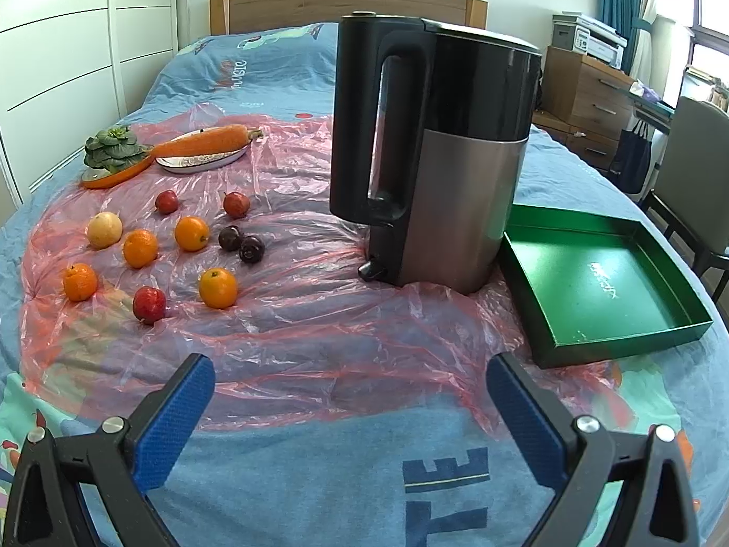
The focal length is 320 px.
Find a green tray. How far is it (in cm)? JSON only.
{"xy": [595, 286], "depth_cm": 30.1}
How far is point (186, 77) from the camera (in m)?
1.032
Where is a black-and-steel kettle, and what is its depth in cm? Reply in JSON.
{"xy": [434, 103], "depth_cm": 19.9}
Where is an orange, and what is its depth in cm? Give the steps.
Location: (218, 284)
Edges: (218, 267), (218, 309)
Size in pixels = 309 − 267 = 42 px
Physical size ≈ 3.8 cm
Distance from the camera = focal length × physical size ÷ size in pixels = 320 × 3.8 ÷ 42 = 29.0 cm
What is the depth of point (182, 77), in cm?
103.0
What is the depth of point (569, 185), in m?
0.502
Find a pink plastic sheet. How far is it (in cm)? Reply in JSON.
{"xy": [311, 341], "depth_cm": 24.4}
